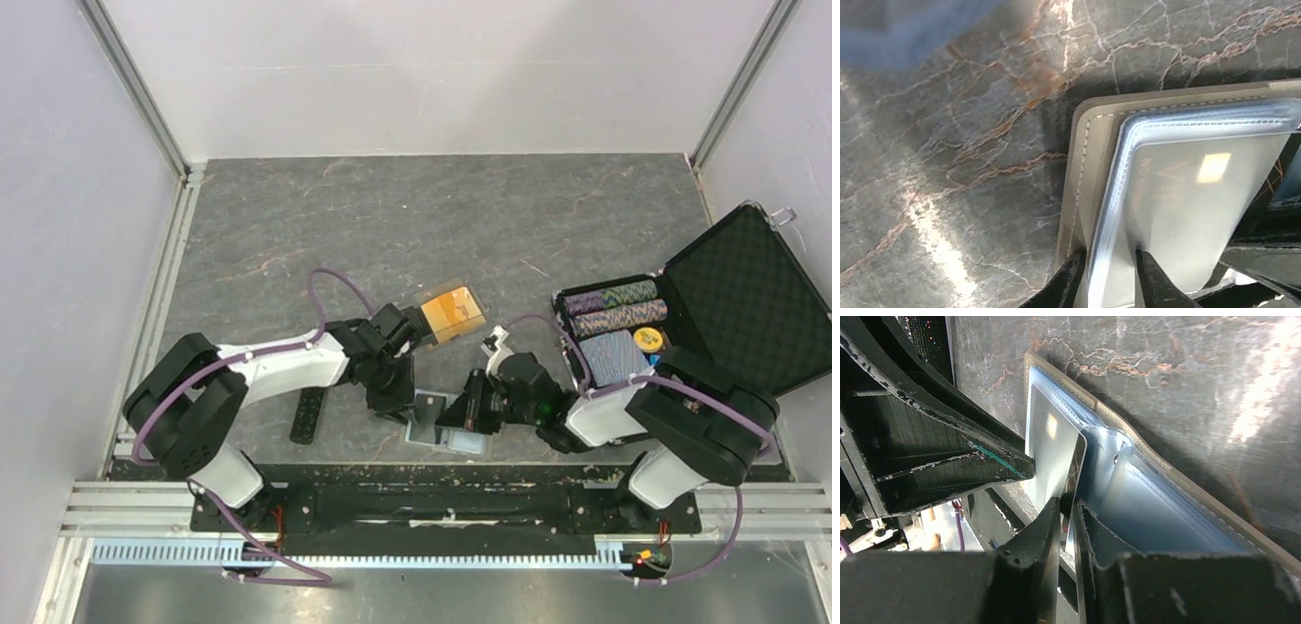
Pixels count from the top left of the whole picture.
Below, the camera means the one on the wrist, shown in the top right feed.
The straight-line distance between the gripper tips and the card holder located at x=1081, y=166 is 4 centimeters.
